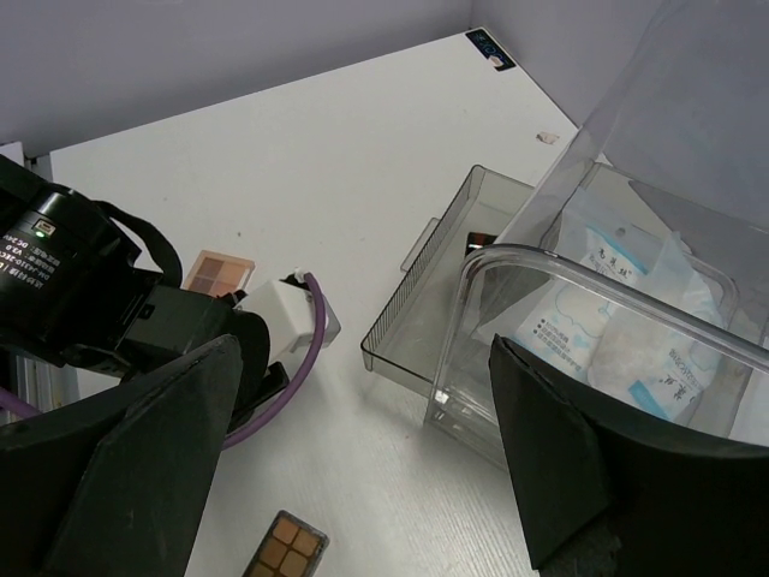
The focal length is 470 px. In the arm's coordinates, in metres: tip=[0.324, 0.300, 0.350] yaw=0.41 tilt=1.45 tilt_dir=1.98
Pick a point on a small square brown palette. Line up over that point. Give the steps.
Small square brown palette: pixel (292, 547)
Spot straight below the gripper: (374, 506)
Gap right in the image ≈ -0.072 m
Gap up in the image ≈ -0.034 m
Image right, in the arm's axes = (cos(yaw), sin(yaw)) = (cos(0.41), sin(0.41)) = (0.917, 0.399)
Image up, in the arm's axes = (-sin(yaw), cos(yaw)) = (-0.399, 0.917)
Move = gap right × image right + gap up × image up = -0.072 × (0.917, 0.399) + (-0.034) × (-0.399, 0.917) = (-0.052, -0.060) m
Target = tip + move = (0.324, 0.300) + (-0.052, -0.060) = (0.272, 0.240) m
Length of the move = √((-0.052)² + (-0.060)²) = 0.079 m
Lined up before the move (within 0.02 m)? 0.079 ≥ 0.02, so no
